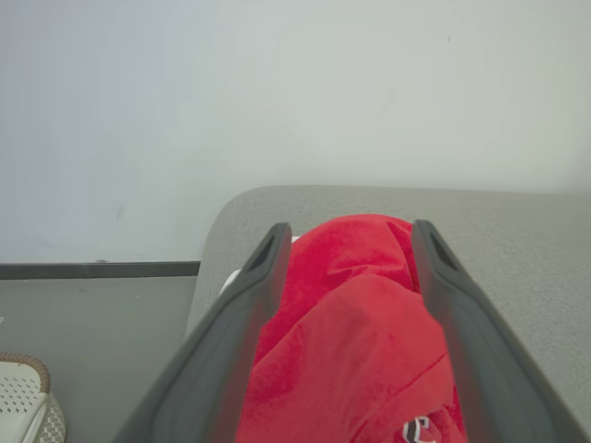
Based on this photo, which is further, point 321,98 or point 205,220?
point 205,220

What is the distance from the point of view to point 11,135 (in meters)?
0.56

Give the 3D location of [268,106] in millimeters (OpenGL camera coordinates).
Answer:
(-45, 195, -529)

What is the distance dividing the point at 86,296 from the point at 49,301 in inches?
2.70

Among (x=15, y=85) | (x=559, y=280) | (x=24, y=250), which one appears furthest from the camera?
(x=24, y=250)

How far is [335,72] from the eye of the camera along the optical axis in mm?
486

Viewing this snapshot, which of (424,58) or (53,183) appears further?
(53,183)

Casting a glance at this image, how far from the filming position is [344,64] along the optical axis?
477 millimetres

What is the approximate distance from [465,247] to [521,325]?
0.12 m

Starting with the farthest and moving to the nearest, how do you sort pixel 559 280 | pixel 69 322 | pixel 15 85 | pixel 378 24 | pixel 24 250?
pixel 24 250
pixel 69 322
pixel 15 85
pixel 378 24
pixel 559 280

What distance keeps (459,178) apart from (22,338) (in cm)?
89.6

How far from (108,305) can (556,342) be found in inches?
29.10

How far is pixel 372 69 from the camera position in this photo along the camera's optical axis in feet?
1.57

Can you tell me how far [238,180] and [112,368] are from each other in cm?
39.7

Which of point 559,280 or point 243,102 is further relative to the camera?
point 243,102

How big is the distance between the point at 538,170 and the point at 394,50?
428mm

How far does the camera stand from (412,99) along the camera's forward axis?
0.51 metres

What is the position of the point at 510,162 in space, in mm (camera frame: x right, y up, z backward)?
(448, 124, -585)

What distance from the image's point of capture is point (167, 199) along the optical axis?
0.66 metres

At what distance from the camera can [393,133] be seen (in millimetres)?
555

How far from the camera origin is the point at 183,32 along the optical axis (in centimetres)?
45.6

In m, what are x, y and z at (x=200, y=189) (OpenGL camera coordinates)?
(-0.190, 0.064, -0.645)

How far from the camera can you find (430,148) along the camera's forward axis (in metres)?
0.57
